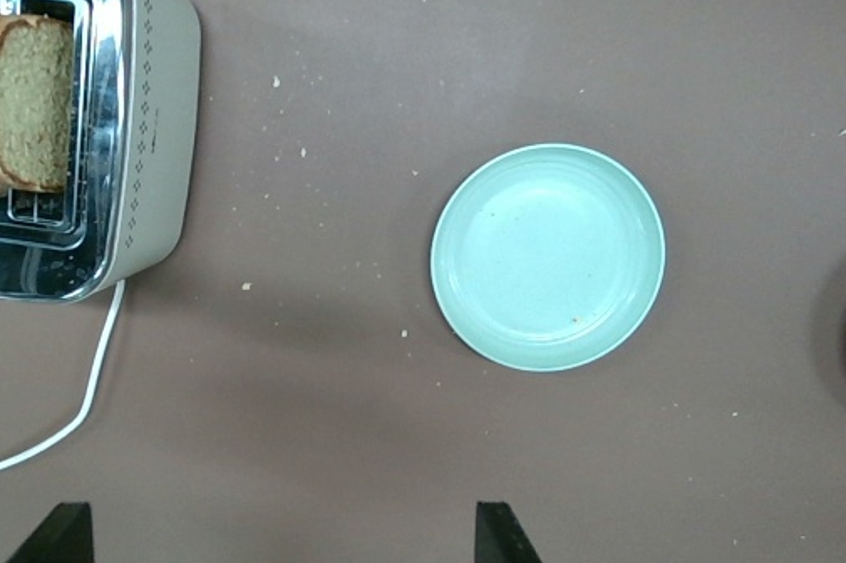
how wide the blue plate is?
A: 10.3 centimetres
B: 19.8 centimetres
B
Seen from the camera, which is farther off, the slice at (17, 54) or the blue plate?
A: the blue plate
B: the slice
A
